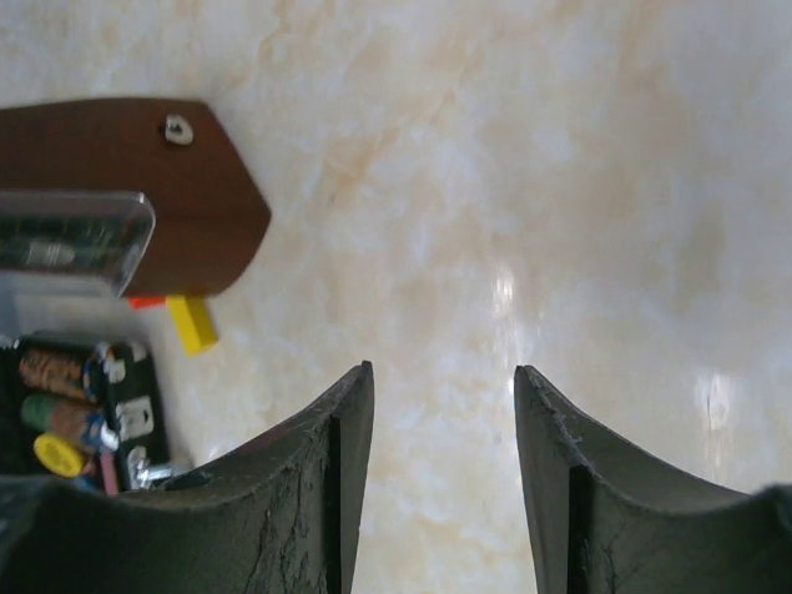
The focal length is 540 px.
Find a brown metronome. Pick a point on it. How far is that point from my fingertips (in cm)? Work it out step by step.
Where the fingertips would meet: at (443, 377), depth ≈ 14.9 cm
Brown metronome: at (95, 199), depth ≈ 26.4 cm
Forward = object depth − fingertip depth = 26.4 − 14.9 = 11.5 cm
Right of the fingertips ≈ -17.6 cm
Down from the fingertips ≈ -7.2 cm
Straight-line distance = √(forward² + right² + down²) = √(11.5² + (-17.6)² + (-7.2)²) = 22.2 cm
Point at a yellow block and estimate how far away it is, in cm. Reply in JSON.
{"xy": [187, 308], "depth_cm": 37.5}
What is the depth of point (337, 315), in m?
0.307
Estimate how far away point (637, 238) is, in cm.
20.5
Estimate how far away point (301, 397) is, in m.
0.339
